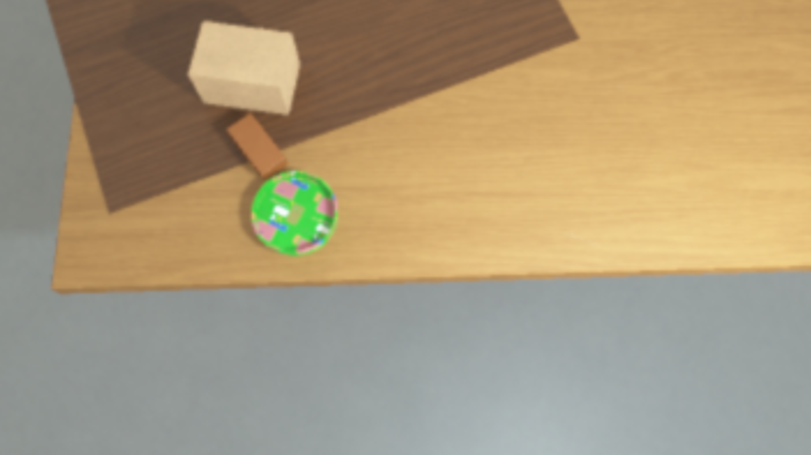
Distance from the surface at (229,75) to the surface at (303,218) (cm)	17.1
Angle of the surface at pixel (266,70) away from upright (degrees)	89
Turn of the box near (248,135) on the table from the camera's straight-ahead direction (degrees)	37
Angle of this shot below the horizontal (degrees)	73
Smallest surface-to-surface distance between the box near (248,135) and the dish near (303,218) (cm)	0.8
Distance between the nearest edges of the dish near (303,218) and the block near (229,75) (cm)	7.5
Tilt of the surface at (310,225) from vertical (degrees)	89
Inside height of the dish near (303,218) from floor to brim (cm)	1.2
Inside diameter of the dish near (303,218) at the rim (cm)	8.6
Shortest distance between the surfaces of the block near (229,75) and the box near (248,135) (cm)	1.3
